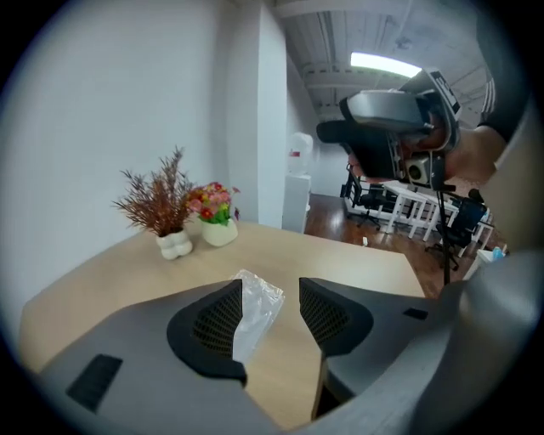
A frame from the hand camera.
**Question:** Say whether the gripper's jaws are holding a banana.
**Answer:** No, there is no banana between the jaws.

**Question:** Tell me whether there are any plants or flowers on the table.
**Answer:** Yes, there are.

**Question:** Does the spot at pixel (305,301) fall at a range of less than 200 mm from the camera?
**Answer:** yes

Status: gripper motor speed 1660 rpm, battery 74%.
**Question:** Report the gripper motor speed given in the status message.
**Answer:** The gripper motor speed is 1660 rpm.

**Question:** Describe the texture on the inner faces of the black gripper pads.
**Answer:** Ridged, with fine ribs

